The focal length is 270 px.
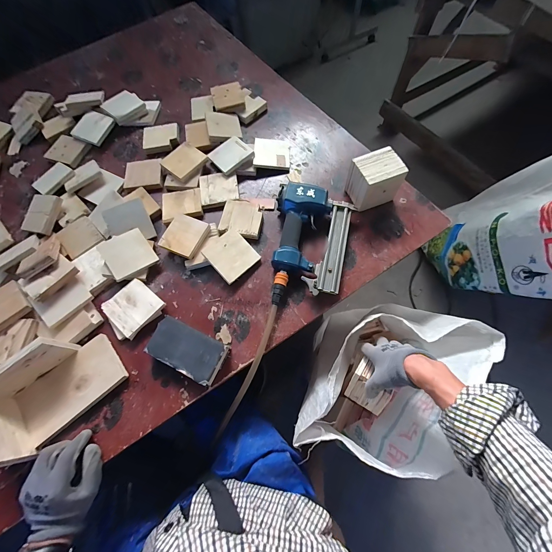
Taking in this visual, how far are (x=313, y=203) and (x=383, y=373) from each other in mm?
352

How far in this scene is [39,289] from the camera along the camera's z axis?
508mm

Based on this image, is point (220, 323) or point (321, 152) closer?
point (220, 323)

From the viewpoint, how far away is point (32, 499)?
38.7 cm

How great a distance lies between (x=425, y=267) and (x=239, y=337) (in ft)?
3.358

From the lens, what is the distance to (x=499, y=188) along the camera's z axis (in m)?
0.913

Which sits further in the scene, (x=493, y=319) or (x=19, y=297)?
(x=493, y=319)

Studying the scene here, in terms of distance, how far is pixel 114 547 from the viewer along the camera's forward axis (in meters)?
0.612

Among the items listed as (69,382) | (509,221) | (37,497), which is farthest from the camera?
(509,221)

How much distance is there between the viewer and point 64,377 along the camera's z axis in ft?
1.600

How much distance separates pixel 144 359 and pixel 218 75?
32.12 inches

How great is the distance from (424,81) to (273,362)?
1.545 meters

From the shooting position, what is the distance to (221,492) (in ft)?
1.431

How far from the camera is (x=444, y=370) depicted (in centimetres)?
39.9

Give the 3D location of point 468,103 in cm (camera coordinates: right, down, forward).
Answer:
(98.0, -87.6, 138.0)

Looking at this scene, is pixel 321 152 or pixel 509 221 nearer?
pixel 321 152

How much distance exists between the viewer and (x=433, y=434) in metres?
0.486

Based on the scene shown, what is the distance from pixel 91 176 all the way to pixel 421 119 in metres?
1.651

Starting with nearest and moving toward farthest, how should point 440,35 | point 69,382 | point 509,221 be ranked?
point 69,382 < point 509,221 < point 440,35

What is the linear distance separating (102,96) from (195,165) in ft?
1.242

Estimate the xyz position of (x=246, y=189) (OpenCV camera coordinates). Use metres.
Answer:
(-0.073, -0.212, 0.663)

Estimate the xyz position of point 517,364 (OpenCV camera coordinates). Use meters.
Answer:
(0.957, 0.351, 1.077)

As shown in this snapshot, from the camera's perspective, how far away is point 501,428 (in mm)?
310
